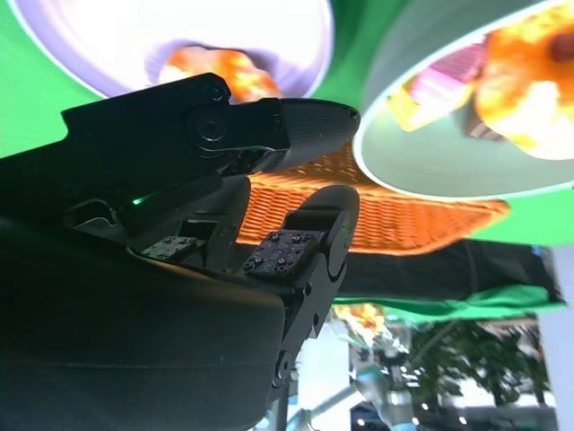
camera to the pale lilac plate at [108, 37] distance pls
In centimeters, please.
24.3
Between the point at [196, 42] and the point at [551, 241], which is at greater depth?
point at [551, 241]
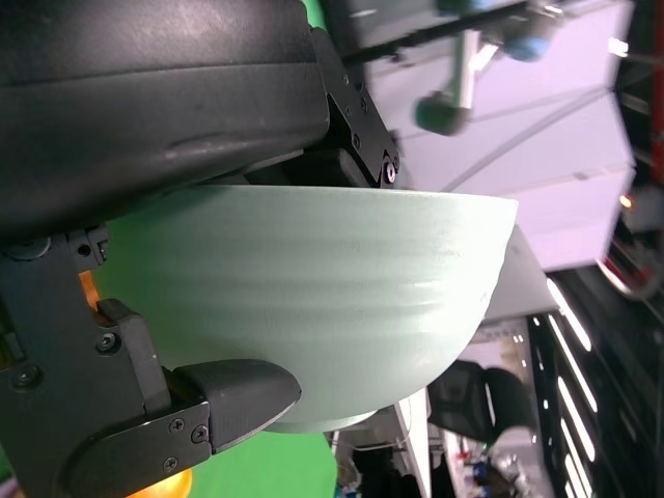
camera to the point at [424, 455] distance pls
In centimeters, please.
138.4
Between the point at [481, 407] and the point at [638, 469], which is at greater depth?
point at [638, 469]
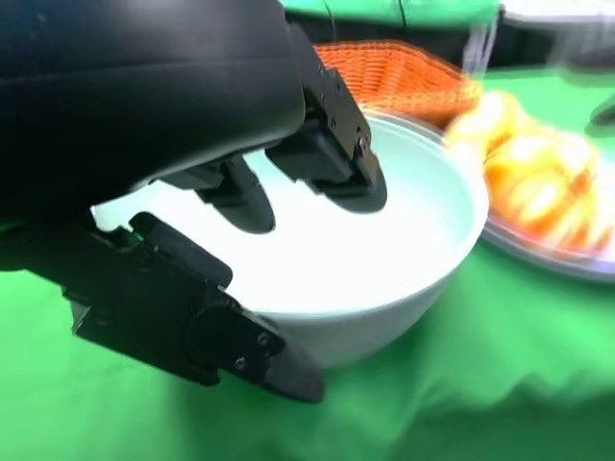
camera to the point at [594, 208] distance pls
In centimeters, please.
27.3
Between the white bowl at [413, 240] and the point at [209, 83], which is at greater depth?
white bowl at [413, 240]
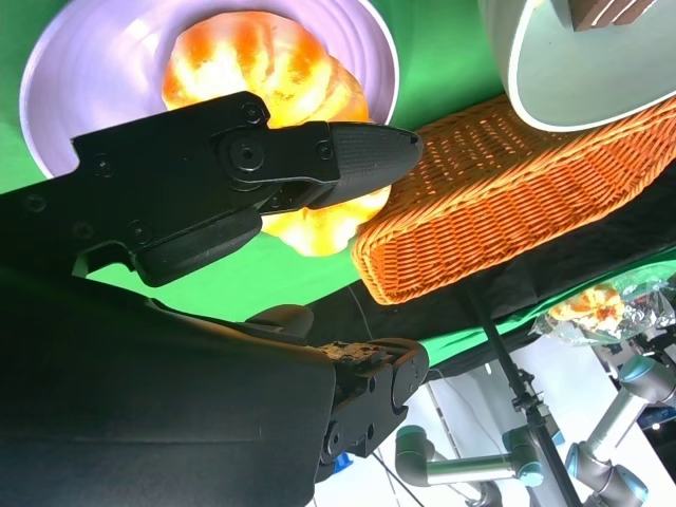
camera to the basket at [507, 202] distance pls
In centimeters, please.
43.4
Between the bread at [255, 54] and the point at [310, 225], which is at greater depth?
point at [310, 225]
